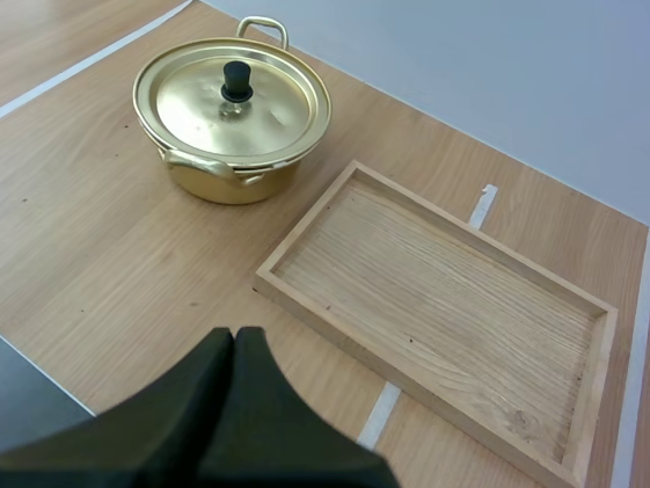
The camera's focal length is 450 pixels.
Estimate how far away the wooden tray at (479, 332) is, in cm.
33.1
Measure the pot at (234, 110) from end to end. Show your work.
True size: about 16.7 cm
Edge pixels: (195, 40), (281, 189)
Size in the image = sqrt((281 - 195)^2 + (189 - 40)^2) = 172 px
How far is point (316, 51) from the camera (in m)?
0.556
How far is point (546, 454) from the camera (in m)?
0.309
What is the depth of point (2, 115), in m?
0.439
